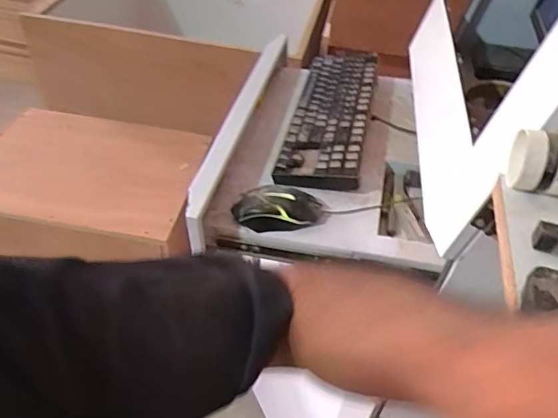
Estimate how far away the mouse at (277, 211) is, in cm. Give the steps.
Edge pixels: (230, 210), (322, 205)
Physical size ≈ 11.9 cm
Size in the image = √((322 − 230)² + (210 − 205)²) = 92 px
Focal length ≈ 490 px
Depth = focal length × physical size ÷ size in the image = 490 × 11.9 ÷ 92 = 63.4 cm
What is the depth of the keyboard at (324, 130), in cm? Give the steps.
Edge pixels: (337, 54), (314, 189)
Physical size ≈ 21.8 cm
Size in the image = √((337 − 314)² + (189 − 54)²) = 137 px
Depth = focal length × physical size ÷ size in the image = 490 × 21.8 ÷ 137 = 78.0 cm
